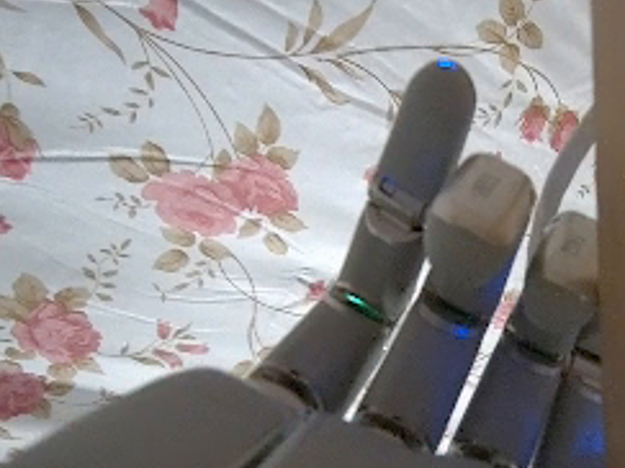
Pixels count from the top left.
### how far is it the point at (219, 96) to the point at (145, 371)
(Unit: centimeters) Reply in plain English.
The distance from the point at (219, 96) to the point at (145, 371) is 23.9cm.

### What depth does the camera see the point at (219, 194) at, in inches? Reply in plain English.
The camera is separated from the point at (219, 194) by 17.4in.

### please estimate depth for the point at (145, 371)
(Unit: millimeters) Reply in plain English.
The z-distance from the camera to the point at (145, 371) is 530mm.

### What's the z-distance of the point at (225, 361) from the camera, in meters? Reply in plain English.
In camera coordinates, the point at (225, 361) has a depth of 0.531m.

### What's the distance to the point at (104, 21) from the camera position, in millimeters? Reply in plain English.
In camera coordinates, the point at (104, 21) has a depth of 380mm.

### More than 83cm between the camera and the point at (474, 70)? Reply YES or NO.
NO.

